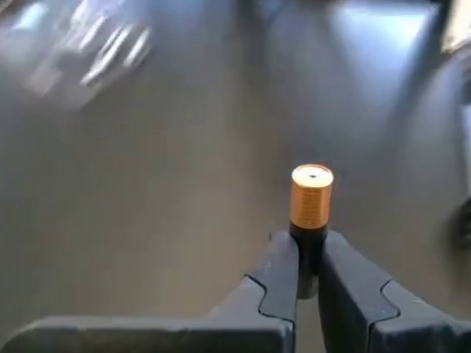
> Let me know the depth of the black-and-copper duracell battery.
[a] 9.7 centimeters
[b] 15.0 centimeters
[c] 4.1 centimeters
[d] 6.3 centimeters
a
